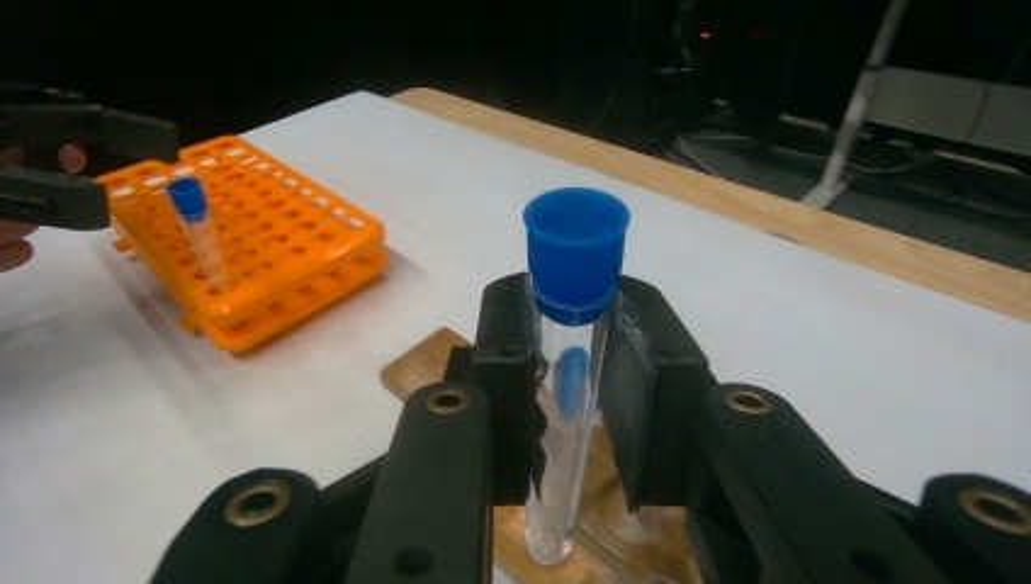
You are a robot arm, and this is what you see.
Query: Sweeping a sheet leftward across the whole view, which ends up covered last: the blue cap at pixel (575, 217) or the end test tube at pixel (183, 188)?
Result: the end test tube
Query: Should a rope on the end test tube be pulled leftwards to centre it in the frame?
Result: no
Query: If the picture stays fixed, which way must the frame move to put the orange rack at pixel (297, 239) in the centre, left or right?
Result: left
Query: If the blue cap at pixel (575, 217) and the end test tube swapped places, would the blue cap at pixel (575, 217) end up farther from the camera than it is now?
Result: yes
